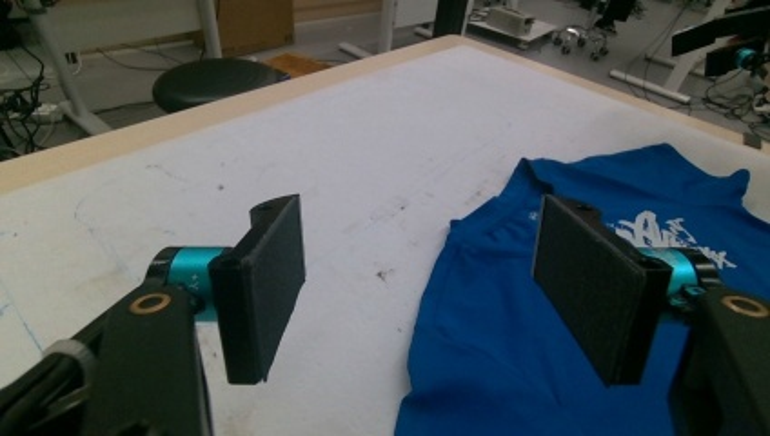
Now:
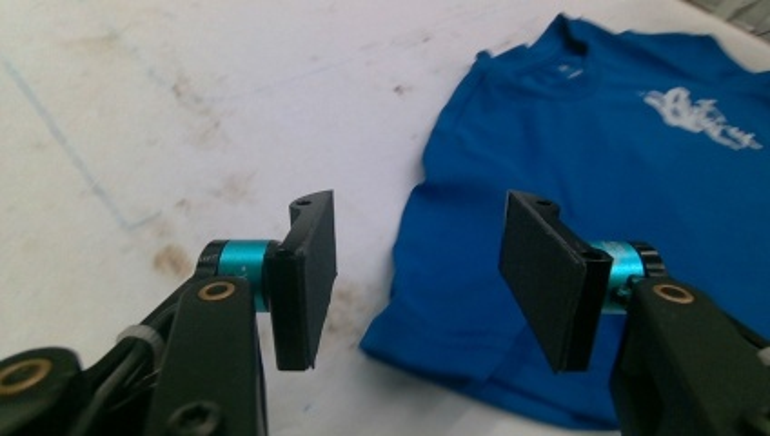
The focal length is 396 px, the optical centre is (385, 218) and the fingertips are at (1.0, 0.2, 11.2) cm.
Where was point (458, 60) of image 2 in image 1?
[434, 226]
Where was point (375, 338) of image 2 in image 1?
out of view
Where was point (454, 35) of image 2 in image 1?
[428, 196]
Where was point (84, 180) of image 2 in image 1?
out of view
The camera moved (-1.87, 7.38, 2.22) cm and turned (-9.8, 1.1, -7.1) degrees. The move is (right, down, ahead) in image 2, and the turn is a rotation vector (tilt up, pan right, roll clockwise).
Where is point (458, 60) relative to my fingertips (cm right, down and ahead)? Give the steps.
In image 1: (434, 226)
Lens distortion: small
Without the rotation = (434, 226) rotated by (9.8, -1.1, 7.1) degrees = (430, 164)
Shift in y = 164 - 60 = 104 px
Pixels from centre = 164 - 218 = -54 px
Depth = (focal length · move down - pixels from centre · move ahead) / shift = (396 · 7.38 - (-54) · 2.22) / 104 = (2922.48 - (-119.88)) / 104 = 3042.36 / 104 = 29.3 cm
Right of the camera = (x - centre x) · depth / focal length = (458 - 385) · 29.3 / 396 = 5.4 cm
Down from the camera = (y - centre y) · depth / focal length = (60 - 218) · 29.3 / 396 = -11.7 cm
Offset = (right, down, depth) - fingertips = (5.4, -11.7, 29.3) - (1.0, 0.2, 11.2) = (4.4, -11.9, 18.1) cm
If I closed now, would that point be between the fingertips? no
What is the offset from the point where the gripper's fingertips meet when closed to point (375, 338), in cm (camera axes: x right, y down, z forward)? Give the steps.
In image 1: out of view, so can't triangulate
Depth by eye ≈ 14.9 cm
Right of the camera = (x - centre x) · depth / focal length = (375 - 385) · 14.9 / 396 = -0.4 cm
Down from the camera = (y - centre y) · depth / focal length = (338 - 218) · 14.9 / 396 = 4.5 cm
Offset = (right, down, depth) - fingertips = (-0.4, 4.5, 14.9) - (1.0, 0.2, 11.2) = (-1.4, 4.3, 3.7) cm
If I closed now, would that point be between the fingertips? no
